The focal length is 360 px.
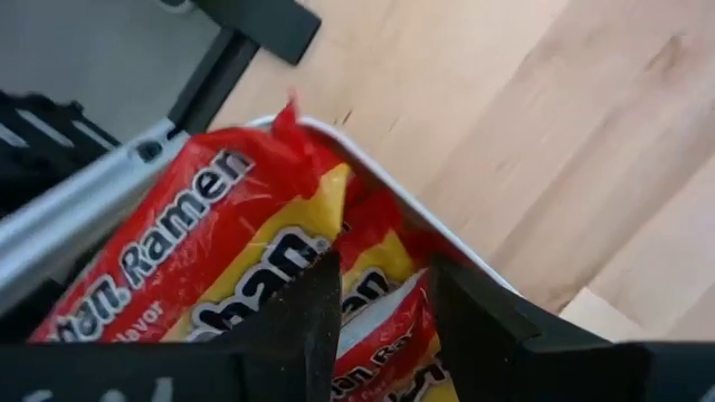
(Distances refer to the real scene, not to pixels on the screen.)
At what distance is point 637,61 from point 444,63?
82mm

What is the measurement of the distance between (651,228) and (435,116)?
0.111 meters

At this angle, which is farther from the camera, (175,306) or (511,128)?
(511,128)

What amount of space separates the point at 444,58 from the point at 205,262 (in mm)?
127

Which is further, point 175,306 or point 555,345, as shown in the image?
point 175,306

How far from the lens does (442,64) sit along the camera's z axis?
15.5 cm

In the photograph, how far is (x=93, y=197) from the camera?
0.490 feet

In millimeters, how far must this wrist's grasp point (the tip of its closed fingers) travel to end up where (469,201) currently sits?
71

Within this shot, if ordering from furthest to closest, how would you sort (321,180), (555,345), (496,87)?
1. (496,87)
2. (321,180)
3. (555,345)

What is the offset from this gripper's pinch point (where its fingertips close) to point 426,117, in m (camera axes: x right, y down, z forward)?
(0.021, -0.056, 0.050)

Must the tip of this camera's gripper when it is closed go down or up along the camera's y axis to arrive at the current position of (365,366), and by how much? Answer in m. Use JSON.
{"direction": "down", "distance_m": 0.029}

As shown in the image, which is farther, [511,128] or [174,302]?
[511,128]

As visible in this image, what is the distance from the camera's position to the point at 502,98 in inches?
6.16

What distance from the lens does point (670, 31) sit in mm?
150

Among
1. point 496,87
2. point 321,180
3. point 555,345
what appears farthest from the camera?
point 496,87

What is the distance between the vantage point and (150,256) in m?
0.091

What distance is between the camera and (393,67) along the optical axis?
15.6 cm

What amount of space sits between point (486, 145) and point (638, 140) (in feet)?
0.217

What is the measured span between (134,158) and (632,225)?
22.6cm

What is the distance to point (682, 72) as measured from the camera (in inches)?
5.98

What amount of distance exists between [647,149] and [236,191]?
0.569ft

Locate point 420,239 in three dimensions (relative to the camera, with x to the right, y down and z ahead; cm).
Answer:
(1.9, 1.0, 10.4)

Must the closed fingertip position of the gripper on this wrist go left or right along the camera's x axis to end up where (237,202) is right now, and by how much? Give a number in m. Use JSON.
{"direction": "left", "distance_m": 0.039}

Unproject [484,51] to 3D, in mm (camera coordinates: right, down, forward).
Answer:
(56, -65, 154)

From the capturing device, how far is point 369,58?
0.513 ft

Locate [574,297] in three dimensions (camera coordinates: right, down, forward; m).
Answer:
(0.103, 0.044, 0.168)

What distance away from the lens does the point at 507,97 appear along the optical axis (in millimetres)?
156
